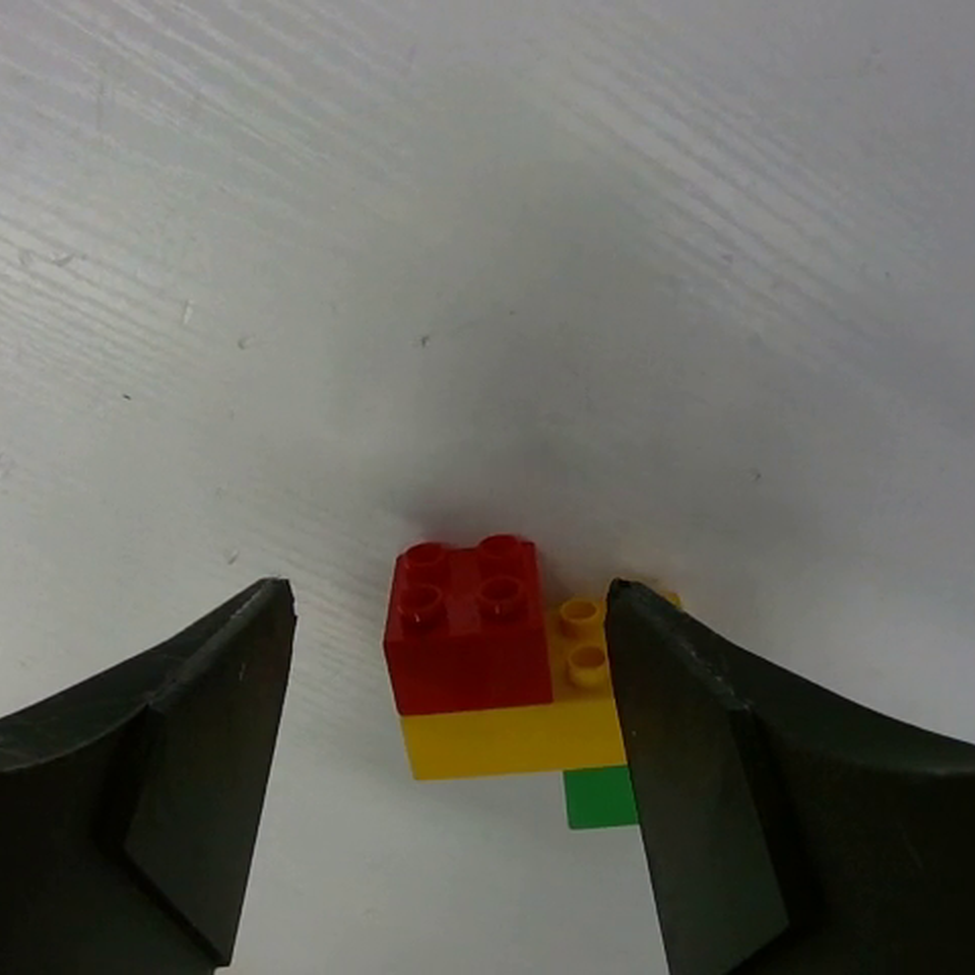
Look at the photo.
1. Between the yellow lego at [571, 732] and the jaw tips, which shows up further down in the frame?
In the frame, the yellow lego at [571, 732] appears further down.
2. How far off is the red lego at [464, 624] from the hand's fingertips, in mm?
roughly 7 millimeters
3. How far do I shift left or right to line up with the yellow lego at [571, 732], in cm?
Something like 2.5 centimeters right.
